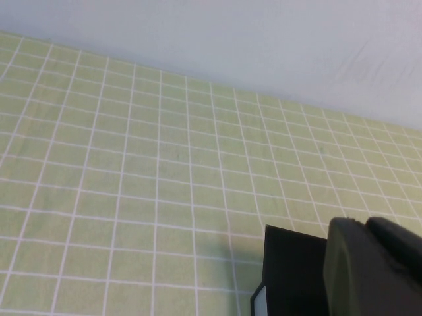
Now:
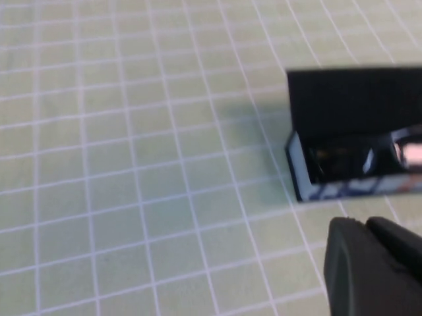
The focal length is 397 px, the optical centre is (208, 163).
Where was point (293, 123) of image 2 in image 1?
[263, 275]
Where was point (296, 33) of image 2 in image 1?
[277, 195]
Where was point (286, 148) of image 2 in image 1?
[252, 298]
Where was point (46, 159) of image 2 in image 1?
[27, 249]
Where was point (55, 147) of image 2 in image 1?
[39, 239]
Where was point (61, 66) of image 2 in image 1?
[69, 166]
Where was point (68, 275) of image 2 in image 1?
out of view
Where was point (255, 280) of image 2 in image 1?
out of view
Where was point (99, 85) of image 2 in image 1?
[98, 192]
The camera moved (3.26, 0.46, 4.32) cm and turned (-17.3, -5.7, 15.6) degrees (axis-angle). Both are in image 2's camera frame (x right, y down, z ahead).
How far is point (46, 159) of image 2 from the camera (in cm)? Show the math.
Match in image 1: (27, 249)
Lens distortion: small
Without the rotation = (27, 249) rotated by (17.3, 5.7, -15.6) degrees = (89, 165)
Disparity in x = 89 − 46 = 43 px
Pixels from centre = 89 − 208 = -119 px
Depth = (focal length × move right − pixels from centre × move ahead) / disparity = (397 × 3.26 − (-119) × 4.32) / 43 = (1294.22 − (-514.08)) / 43 = 1808.3 / 43 = 42.1 cm
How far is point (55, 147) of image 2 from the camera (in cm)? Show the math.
Match in image 1: (39, 239)
Lens distortion: small
Without the rotation = (39, 239) rotated by (17.3, 5.7, -15.6) degrees = (96, 154)
Disparity in x = 96 − 55 = 41 px
Pixels from centre = 96 − 208 = -112 px
Depth = (focal length × move right − pixels from centre × move ahead) / disparity = (397 × 3.26 − (-112) × 4.32) / 41 = (1294.22 − (-483.84)) / 41 = 1778.06 / 41 = 43.4 cm
